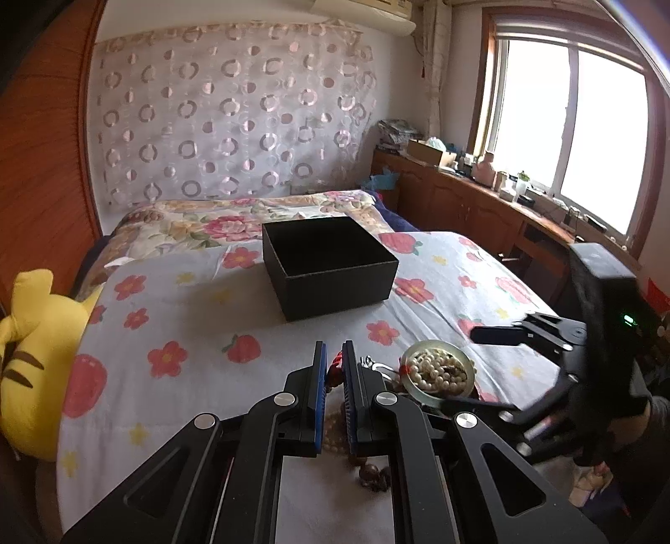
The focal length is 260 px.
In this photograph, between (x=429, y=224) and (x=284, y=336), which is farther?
(x=429, y=224)

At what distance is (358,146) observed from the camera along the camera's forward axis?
2037 millimetres

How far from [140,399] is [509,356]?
1.283 feet

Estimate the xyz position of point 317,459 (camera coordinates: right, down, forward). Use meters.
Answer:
(-0.012, 0.126, 0.155)

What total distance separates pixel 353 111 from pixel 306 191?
2.724 ft

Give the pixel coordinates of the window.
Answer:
[574, 138]

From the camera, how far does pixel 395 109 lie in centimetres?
194.6

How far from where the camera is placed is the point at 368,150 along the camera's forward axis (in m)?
2.106

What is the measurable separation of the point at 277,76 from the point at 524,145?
1.924 m

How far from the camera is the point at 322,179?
2099 millimetres

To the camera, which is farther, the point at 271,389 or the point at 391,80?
the point at 391,80

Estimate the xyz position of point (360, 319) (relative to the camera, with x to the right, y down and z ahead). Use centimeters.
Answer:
(2.8, 3.8, 27.9)

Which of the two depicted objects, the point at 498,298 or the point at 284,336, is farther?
the point at 498,298

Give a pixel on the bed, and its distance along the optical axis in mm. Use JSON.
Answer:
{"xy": [201, 317], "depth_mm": 251}

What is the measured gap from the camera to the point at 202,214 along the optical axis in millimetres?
1099

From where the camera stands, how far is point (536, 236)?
105.9 cm

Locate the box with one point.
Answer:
(330, 268)

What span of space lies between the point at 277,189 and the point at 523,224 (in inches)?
72.03

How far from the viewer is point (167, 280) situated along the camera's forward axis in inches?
11.51

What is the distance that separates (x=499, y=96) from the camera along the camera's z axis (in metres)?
1.317
